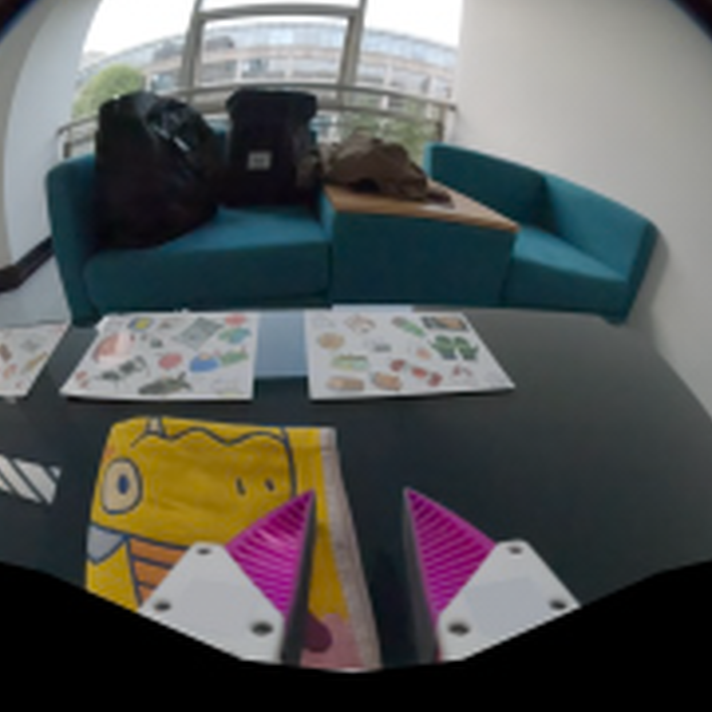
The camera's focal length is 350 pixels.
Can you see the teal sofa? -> Yes
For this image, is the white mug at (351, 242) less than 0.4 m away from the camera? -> I can't tell, because I don't see any white mug.
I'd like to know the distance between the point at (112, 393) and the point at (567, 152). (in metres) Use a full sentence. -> The Euclidean distance from the point at (112, 393) to the point at (567, 152) measures 1.826 m.
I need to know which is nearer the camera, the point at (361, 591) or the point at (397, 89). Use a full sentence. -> When the point at (361, 591) and the point at (397, 89) are compared by distance to the camera, the closer is the point at (361, 591).
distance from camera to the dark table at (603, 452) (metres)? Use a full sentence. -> The dark table at (603, 452) appears at a camera distance of 0.272 m.
